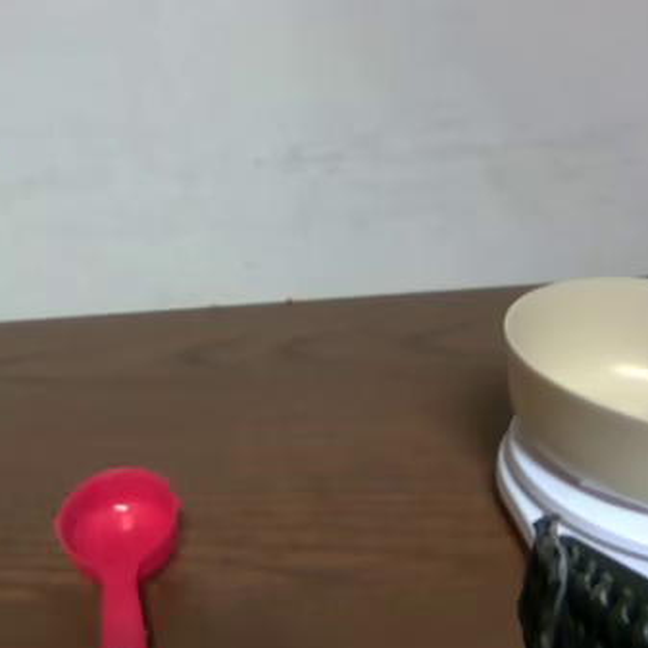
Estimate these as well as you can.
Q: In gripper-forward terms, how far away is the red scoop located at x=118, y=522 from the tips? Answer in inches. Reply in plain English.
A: To be level with the red scoop located at x=118, y=522, the gripper must still advance 8.1 inches.
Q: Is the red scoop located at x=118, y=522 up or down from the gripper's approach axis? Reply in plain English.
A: In the gripper's frame, the vertical direction toward the red scoop located at x=118, y=522 is down.
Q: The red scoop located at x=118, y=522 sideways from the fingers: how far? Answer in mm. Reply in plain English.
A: For the fingers to line up with the red scoop located at x=118, y=522, the hand should shift 67 millimetres left.
